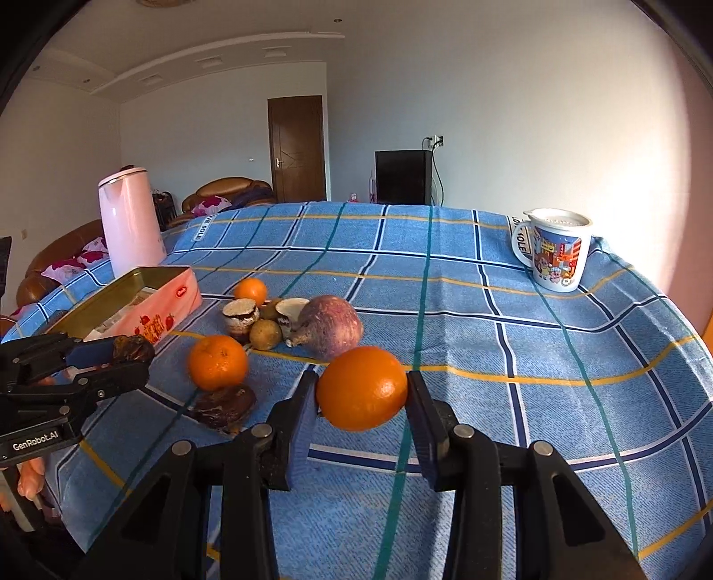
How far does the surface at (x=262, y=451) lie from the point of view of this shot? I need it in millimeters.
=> 67
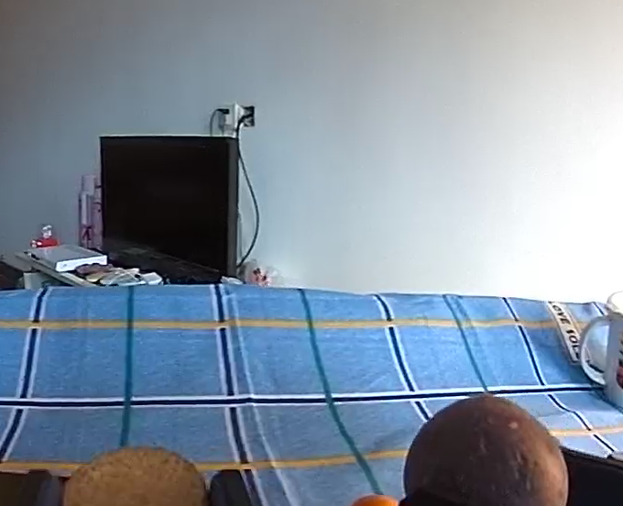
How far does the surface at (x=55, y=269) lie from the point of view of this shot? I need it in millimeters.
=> 2012
